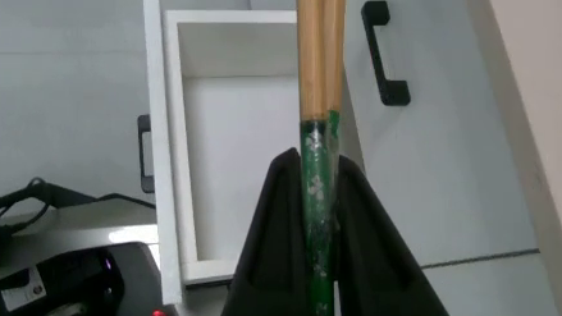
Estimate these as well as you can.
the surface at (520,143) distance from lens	227 millimetres
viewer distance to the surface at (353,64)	472 millimetres
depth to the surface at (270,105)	656 millimetres
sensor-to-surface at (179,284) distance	394 millimetres
